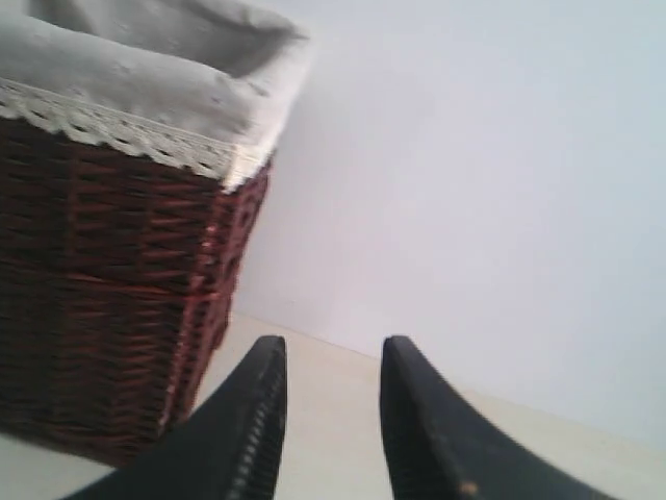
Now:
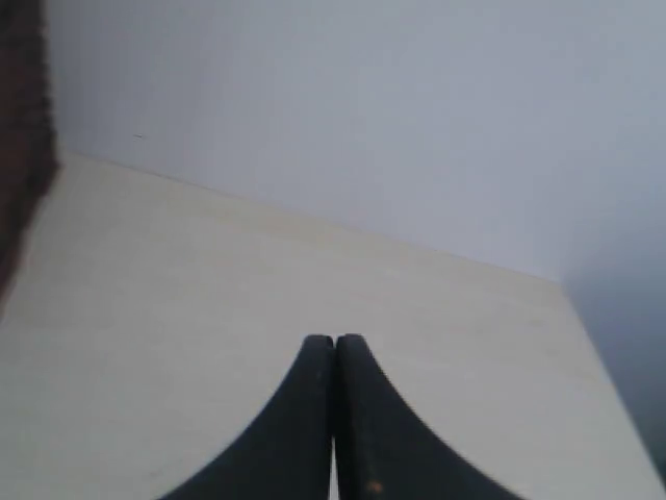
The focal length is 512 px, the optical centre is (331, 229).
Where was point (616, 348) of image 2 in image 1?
out of view
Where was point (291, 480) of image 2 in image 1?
on the gripper
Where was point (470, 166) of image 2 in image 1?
[575, 342]
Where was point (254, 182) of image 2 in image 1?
[377, 347]
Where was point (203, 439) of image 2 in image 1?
out of view
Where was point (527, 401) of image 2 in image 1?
out of view
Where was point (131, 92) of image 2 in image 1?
[289, 274]
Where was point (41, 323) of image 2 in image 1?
hidden
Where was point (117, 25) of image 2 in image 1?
[286, 229]
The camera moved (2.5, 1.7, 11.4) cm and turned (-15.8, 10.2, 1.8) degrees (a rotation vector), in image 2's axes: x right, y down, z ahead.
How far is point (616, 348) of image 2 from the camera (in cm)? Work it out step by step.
Match in image 1: out of view, so can't triangulate
Depth ~ 78.8 cm
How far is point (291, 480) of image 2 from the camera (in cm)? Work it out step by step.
Match in image 1: it moves with the camera, so can't triangulate
Depth ~ 6.4 cm
